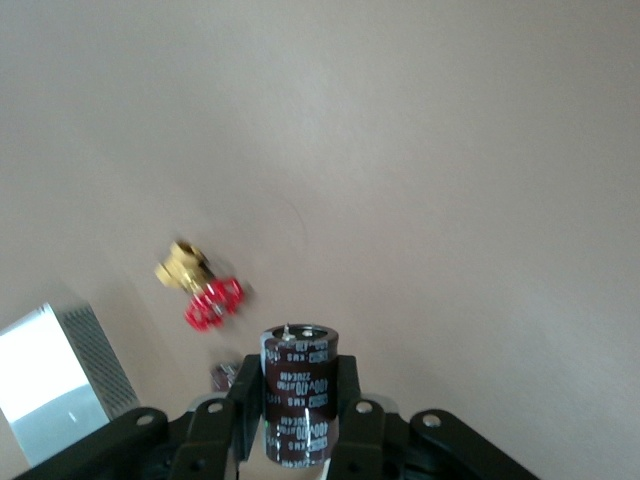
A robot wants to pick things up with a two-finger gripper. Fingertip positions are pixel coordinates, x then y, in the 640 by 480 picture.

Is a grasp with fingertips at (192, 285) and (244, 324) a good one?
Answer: Yes

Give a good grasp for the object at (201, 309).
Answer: [[200, 283], [242, 317]]

